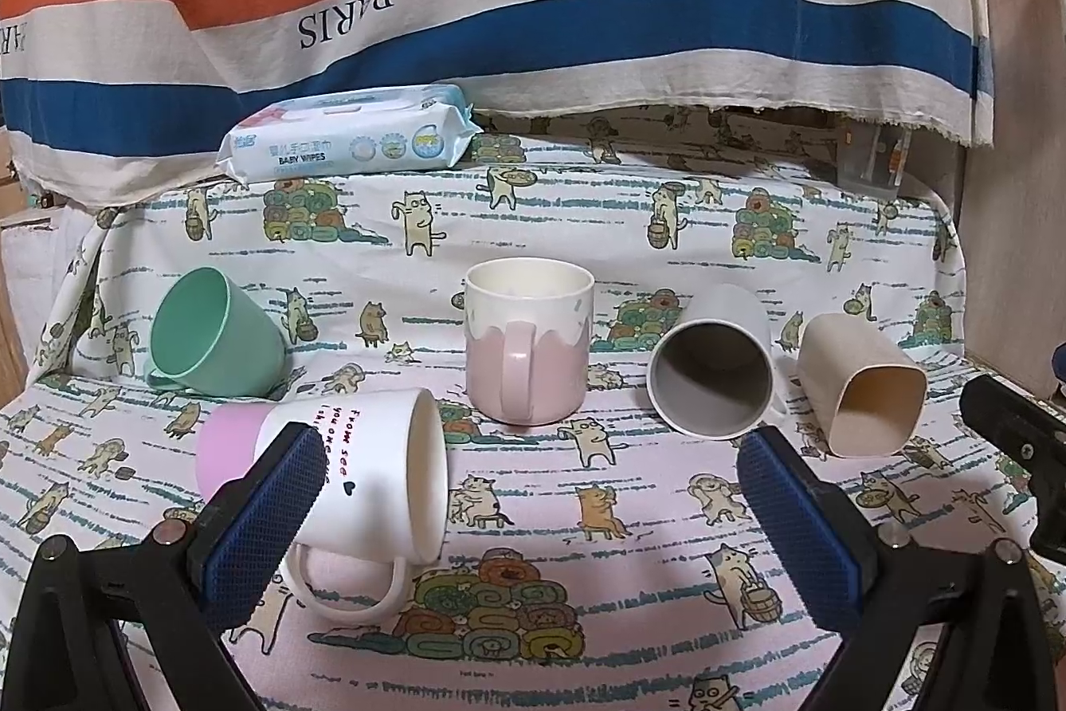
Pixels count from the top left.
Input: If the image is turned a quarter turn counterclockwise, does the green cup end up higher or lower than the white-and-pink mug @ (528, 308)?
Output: lower
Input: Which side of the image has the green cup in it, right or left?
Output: left
